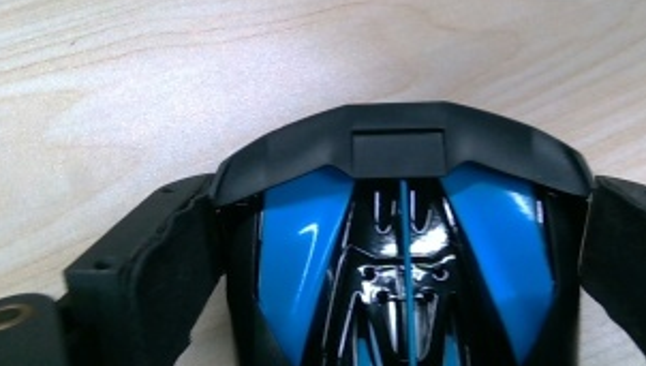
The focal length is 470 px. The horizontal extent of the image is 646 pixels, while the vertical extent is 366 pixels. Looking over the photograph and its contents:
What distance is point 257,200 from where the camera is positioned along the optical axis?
8.1cm

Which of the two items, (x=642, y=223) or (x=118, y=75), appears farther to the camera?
(x=118, y=75)

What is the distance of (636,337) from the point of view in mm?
72

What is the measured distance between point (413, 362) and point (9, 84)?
12.6 centimetres

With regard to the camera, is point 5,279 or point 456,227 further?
point 5,279

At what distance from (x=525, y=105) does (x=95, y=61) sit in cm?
11.5

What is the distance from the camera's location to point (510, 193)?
0.07 metres

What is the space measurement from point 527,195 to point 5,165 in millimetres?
126

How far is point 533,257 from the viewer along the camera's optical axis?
7.3 centimetres

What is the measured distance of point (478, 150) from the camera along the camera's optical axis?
0.247ft

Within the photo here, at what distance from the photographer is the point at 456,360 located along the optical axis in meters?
0.07

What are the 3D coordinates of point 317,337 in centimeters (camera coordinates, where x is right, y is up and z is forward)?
(-0.1, -2.5, 7.5)

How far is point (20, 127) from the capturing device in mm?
127

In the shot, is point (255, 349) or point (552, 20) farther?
point (552, 20)

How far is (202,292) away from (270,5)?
83mm

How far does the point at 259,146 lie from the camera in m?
0.08

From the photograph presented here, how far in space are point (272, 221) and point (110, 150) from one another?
2.59 inches

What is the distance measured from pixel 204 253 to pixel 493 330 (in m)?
0.05

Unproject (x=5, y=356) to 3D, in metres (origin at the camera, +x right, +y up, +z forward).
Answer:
(-0.037, -0.020, 0.057)

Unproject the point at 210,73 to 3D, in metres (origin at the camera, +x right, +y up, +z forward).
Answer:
(-0.030, 0.029, 0.126)

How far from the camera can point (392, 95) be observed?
121 mm
